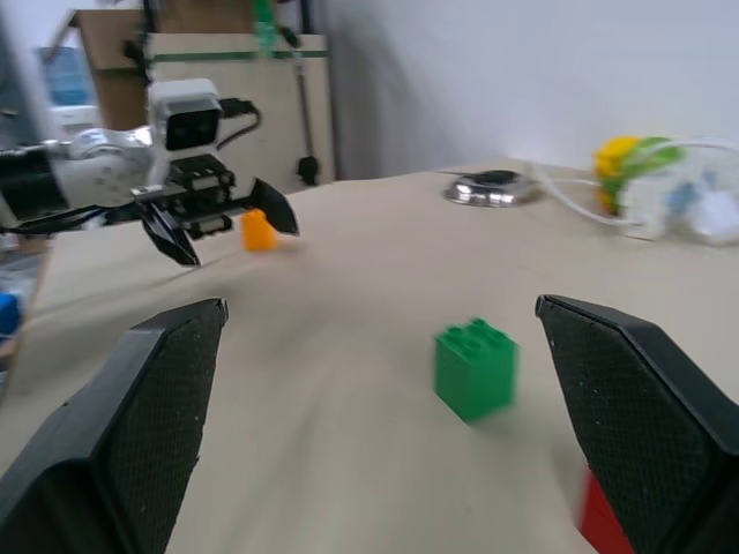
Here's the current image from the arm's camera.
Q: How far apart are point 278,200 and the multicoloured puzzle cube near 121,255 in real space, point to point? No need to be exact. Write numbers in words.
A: not in frame
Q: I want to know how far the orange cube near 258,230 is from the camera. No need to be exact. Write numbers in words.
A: nineteen inches
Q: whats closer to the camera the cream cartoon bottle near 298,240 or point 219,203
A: not visible
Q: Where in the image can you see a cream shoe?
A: no cream shoe visible
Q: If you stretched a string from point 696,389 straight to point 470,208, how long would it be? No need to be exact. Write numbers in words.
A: twenty-three inches
